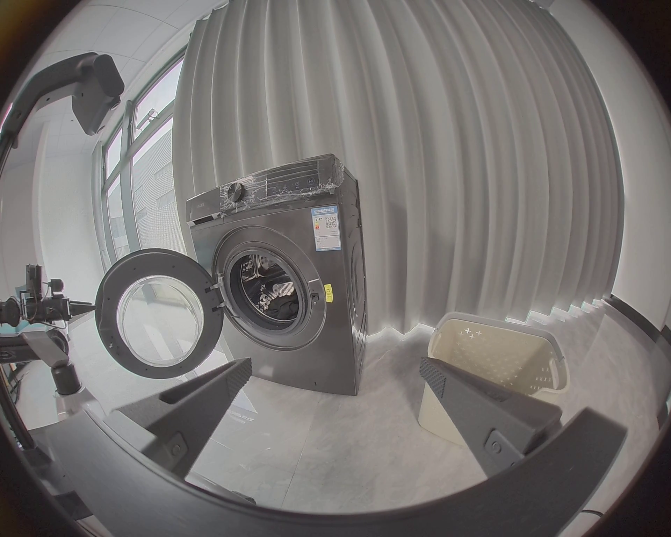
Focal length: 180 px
closest to lens, the point at (441, 421) or the point at (241, 315): point at (441, 421)
the point at (428, 317) range from camera (cm): 96.1
farther object (the point at (365, 216) | the point at (324, 172)): point at (365, 216)
closer one (the point at (204, 183), the point at (247, 328)): point at (247, 328)
the point at (428, 317) / the point at (247, 328) distance (cm): 94.0
distance the point at (241, 315) to the point at (204, 183) (cm): 91.1
